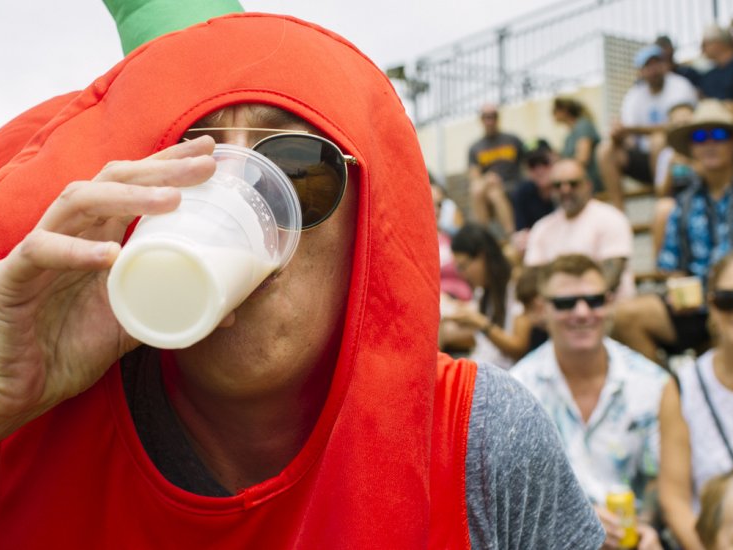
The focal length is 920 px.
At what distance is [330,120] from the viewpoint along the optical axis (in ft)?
4.95

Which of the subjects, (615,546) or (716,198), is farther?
(716,198)

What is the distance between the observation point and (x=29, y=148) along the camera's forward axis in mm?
1527

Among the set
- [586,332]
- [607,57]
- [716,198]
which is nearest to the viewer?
[586,332]

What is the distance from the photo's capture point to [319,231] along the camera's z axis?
1.54 metres

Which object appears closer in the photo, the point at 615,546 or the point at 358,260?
the point at 358,260

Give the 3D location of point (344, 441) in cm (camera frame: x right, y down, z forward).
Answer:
(-4, 26, 146)

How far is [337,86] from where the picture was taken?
5.08ft

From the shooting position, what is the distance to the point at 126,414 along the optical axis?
5.02 ft

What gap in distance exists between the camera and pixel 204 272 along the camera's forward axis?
1122 mm

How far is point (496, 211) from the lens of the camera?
33.4ft

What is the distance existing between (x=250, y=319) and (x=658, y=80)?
868 cm

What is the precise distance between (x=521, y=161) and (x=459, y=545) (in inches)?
362

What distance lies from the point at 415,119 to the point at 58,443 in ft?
50.6

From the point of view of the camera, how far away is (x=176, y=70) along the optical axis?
59.8 inches

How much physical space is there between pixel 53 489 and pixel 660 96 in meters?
8.81

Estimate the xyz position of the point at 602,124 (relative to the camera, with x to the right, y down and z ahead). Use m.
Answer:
(3.35, -2.14, 13.36)

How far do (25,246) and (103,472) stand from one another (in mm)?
477

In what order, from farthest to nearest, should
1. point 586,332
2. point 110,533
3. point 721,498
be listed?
point 586,332 > point 721,498 > point 110,533

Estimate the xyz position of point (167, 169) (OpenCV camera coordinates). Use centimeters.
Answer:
(-27, -14, 123)

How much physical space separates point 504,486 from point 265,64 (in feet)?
2.71

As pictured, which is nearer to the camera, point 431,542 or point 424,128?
point 431,542

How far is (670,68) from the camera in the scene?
31.7 feet
